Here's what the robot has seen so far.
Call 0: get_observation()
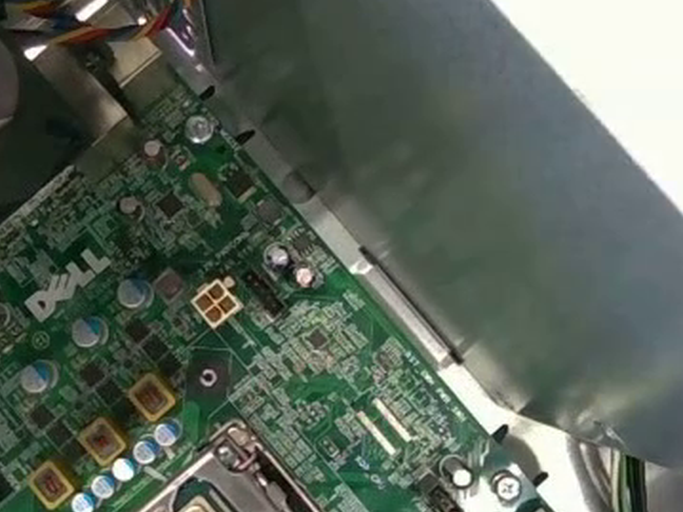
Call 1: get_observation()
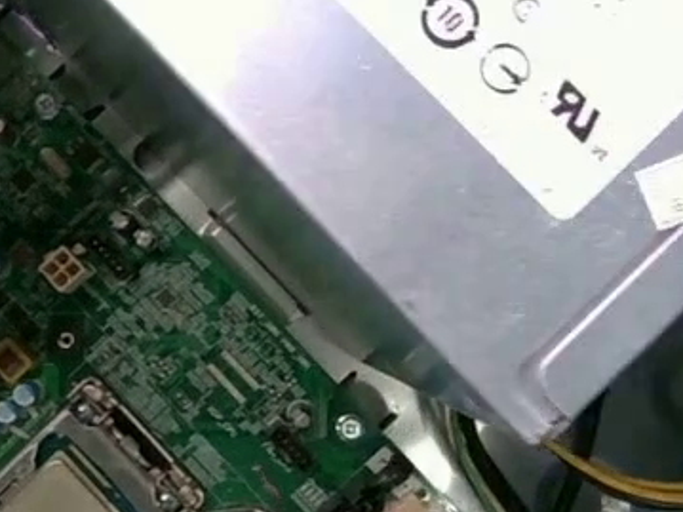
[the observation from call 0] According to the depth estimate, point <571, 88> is 7.7 centimetres from the camera.
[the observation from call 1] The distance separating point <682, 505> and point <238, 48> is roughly 15.3 centimetres.
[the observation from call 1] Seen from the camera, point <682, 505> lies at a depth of 18.0 centimetres.
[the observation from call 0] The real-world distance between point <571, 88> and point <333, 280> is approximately 14.3 centimetres.
